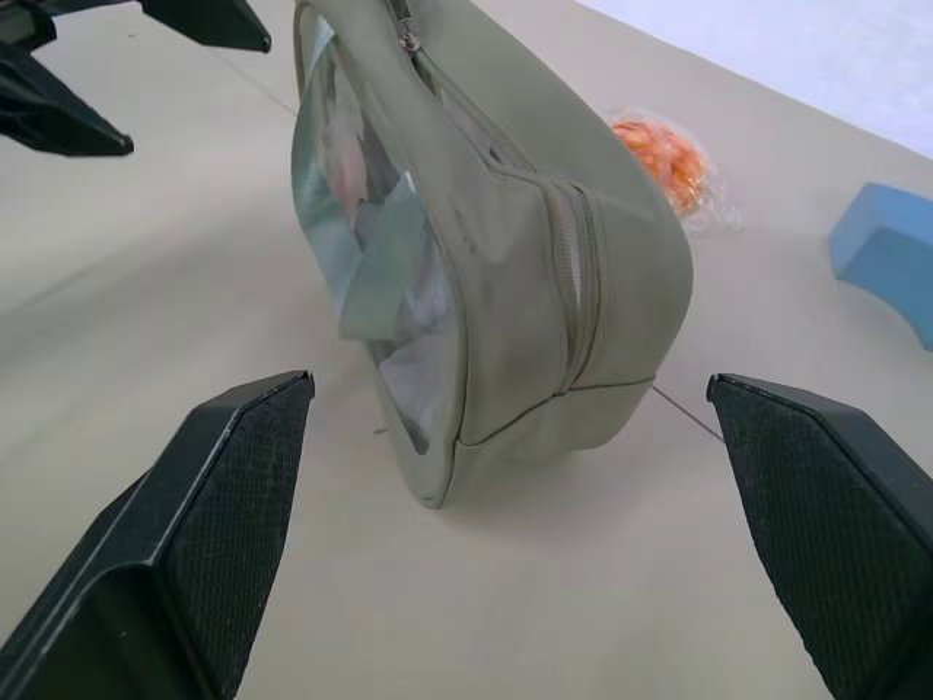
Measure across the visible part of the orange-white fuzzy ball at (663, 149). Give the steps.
True size: about 8.1 cm
Opposite edges: (639, 118), (703, 201)
Size in pixels = sqrt((703 - 639)^2 + (201 - 118)^2) = 105 px
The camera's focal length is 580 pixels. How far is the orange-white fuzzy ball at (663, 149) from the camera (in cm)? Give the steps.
Distance from the camera = focal length * true size / size in pixels = 580 * 8.1 / 105 = 44.7 cm
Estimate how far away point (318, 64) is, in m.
0.25
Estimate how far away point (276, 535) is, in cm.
8.4
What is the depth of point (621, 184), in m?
0.18
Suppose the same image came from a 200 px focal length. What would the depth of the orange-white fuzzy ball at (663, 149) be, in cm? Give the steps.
Distance from the camera = focal length * true size / size in pixels = 200 * 8.1 / 105 = 15.4 cm
